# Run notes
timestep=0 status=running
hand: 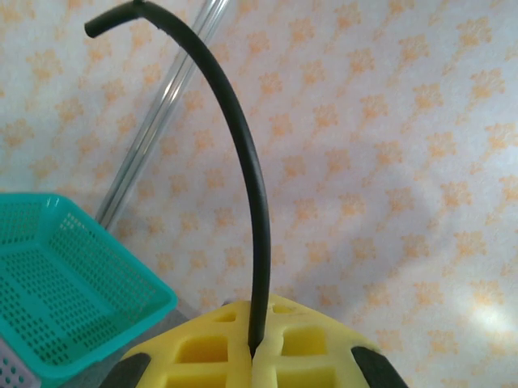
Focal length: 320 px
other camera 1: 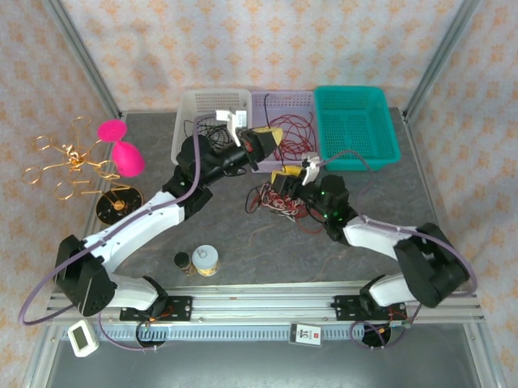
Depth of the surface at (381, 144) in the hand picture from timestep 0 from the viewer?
about 61.7 cm
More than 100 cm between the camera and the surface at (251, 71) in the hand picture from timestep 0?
no
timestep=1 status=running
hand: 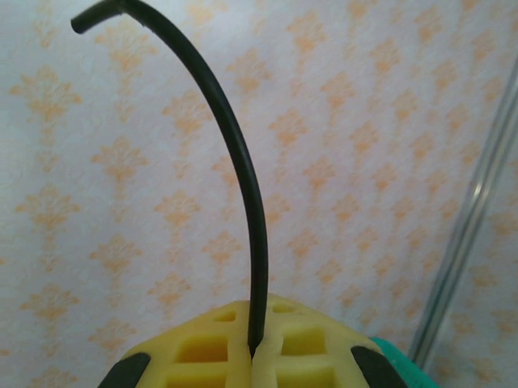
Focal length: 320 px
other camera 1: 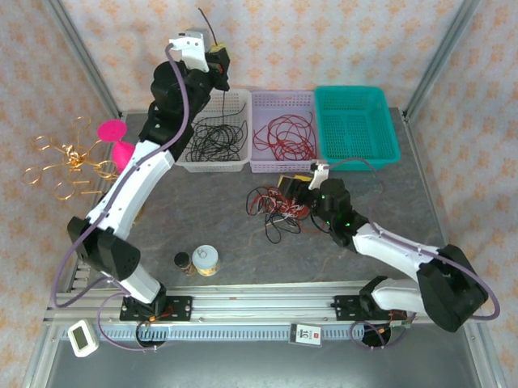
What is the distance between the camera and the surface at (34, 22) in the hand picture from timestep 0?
about 44.7 cm
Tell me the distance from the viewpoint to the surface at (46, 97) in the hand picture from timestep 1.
about 31.4 cm
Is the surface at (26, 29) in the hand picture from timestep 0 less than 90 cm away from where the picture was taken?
yes
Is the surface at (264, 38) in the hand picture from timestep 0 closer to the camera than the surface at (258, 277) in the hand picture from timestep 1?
no
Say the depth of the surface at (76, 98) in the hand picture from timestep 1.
about 32.5 cm
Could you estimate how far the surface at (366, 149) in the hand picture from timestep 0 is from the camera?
about 62.6 cm
